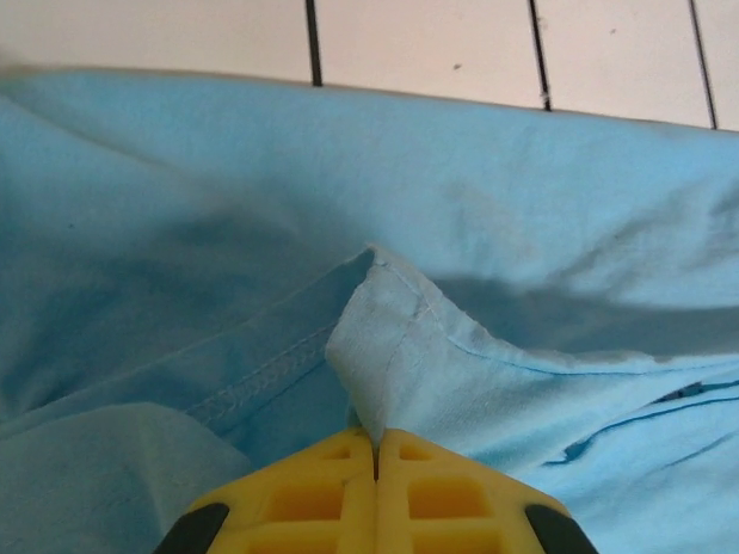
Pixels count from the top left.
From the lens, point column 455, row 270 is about 7 inches away.
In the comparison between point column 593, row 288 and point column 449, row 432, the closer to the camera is point column 449, row 432.
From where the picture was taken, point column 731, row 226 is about 9 inches away.
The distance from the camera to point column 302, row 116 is 6 inches.
